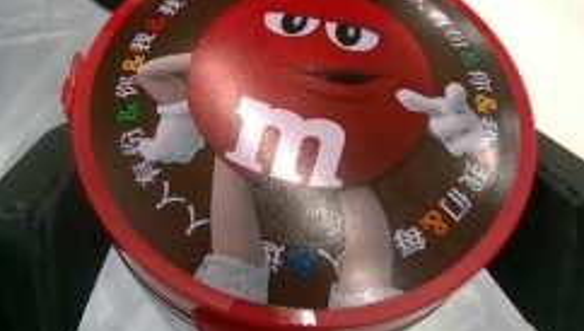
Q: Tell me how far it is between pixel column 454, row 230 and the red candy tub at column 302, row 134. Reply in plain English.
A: About 23 mm.
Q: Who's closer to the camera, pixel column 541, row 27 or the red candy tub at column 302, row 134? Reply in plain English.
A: Pretty sure it's the red candy tub at column 302, row 134.
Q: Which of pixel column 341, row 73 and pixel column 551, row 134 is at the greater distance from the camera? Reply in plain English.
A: Pixel column 551, row 134, I'd say.
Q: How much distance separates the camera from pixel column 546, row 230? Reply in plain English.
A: Roughly 79 mm from the viewpoint.
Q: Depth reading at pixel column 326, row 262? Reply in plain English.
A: Close to 65 mm.
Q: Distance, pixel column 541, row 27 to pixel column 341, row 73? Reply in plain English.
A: Estimated: 258 mm.
